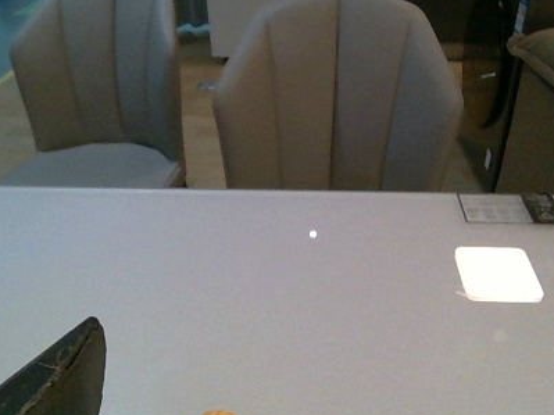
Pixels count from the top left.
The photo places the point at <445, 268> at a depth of 26.0 inches.
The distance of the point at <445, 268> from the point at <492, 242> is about 3.5 inches.
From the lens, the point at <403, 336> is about 22.3 inches away.
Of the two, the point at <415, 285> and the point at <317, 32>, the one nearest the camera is the point at <415, 285>.
